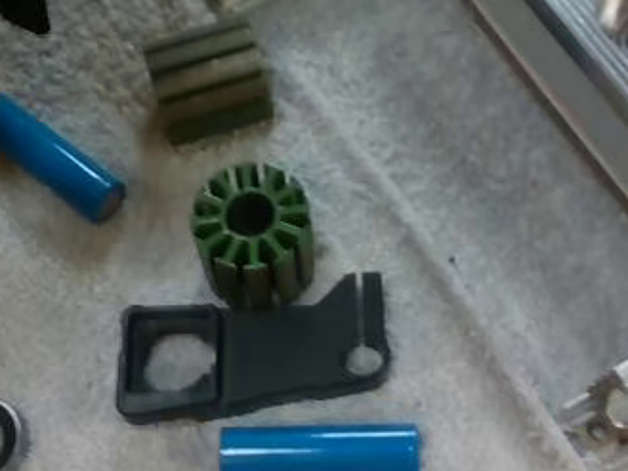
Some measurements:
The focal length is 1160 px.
depth at the spot at column 464, row 370 - 39 centimetres.
depth at the spot at column 184, row 46 - 41 centimetres.
depth at the spot at column 583, row 397 - 39 centimetres.
depth at the spot at column 210, row 262 - 38 centimetres.
depth at the spot at column 119, row 412 - 38 centimetres.
